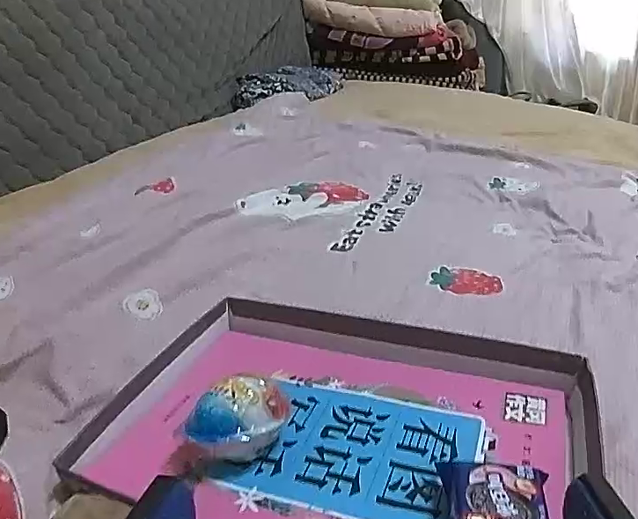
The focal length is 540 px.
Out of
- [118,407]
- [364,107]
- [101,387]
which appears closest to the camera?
[118,407]

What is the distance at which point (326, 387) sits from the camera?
1.275 ft

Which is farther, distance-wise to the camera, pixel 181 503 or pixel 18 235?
pixel 18 235

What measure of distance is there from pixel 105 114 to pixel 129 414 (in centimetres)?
85.5

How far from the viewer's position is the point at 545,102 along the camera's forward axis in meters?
2.448

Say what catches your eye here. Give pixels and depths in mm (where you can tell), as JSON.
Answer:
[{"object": "blue wrapped egg toy", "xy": [238, 413], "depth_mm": 300}, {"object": "shallow dark box", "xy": [590, 423], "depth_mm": 307}, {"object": "dark blue cookie pack", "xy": [497, 501], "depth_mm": 247}, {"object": "pink book", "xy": [245, 361]}]

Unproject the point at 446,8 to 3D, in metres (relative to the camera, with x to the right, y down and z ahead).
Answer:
(0.513, -1.099, 2.113)

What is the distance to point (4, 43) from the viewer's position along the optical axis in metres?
0.768

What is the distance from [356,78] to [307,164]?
1.252 m

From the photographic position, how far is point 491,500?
0.248 meters

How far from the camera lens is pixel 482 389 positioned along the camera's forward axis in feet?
1.246

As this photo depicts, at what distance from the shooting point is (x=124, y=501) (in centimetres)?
25.0

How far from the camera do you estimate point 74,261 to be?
0.575 m

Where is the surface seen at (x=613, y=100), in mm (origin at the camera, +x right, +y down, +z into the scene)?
(1469, -864, 2395)

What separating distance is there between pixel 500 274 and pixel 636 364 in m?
0.186

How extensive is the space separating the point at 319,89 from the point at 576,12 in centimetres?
164.7

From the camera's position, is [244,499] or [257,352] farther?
[257,352]

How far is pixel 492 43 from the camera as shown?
2.387 meters
